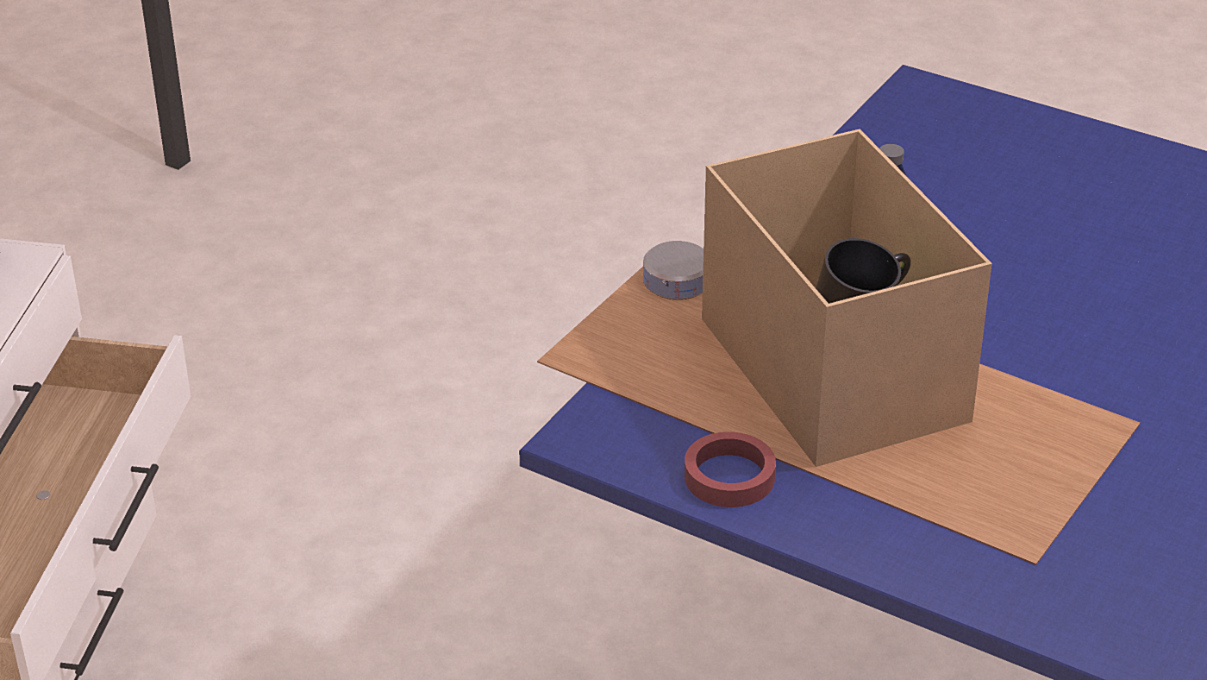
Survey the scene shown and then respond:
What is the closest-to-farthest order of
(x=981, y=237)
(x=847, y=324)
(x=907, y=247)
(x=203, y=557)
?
1. (x=847, y=324)
2. (x=907, y=247)
3. (x=981, y=237)
4. (x=203, y=557)

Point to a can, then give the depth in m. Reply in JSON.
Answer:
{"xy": [674, 270], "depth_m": 2.698}

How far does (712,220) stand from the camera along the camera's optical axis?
256.7 centimetres

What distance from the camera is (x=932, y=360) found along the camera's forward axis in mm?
2434

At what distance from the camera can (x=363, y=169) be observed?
4447 mm

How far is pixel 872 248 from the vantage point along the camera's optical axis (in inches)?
96.36

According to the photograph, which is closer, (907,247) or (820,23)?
(907,247)

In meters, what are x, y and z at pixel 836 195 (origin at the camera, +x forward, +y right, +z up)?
(2.645, 0.279, 0.173)

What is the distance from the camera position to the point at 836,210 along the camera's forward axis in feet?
8.722

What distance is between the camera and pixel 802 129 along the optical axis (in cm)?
456.2

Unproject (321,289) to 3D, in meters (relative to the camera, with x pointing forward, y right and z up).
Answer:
(4.118, -0.526, 0.094)

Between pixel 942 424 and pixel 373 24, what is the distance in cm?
270.3

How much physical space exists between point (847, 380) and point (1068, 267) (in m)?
0.501

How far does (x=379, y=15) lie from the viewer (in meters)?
4.954

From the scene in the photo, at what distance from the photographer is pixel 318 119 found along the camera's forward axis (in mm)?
4602

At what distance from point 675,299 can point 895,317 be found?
401mm

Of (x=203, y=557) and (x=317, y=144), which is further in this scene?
(x=317, y=144)

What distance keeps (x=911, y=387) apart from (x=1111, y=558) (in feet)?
0.938
